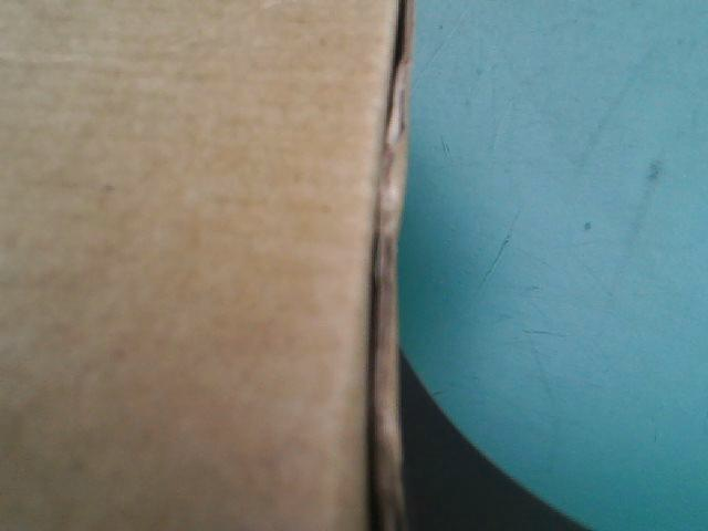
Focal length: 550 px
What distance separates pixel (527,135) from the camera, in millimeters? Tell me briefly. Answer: The estimated depth of pixel (527,135) from the camera is 254 mm.
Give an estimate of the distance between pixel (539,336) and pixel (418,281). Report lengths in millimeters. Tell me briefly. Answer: The Euclidean distance from pixel (539,336) to pixel (418,281) measures 62 mm.
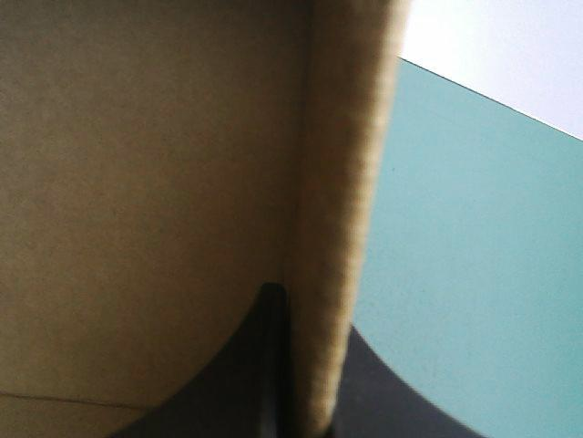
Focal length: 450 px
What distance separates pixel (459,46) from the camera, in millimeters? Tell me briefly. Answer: The estimated depth of pixel (459,46) from the camera is 536 mm.
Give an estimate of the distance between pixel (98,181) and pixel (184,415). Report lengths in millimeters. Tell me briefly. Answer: The Euclidean distance from pixel (98,181) to pixel (184,415) measures 103 mm.
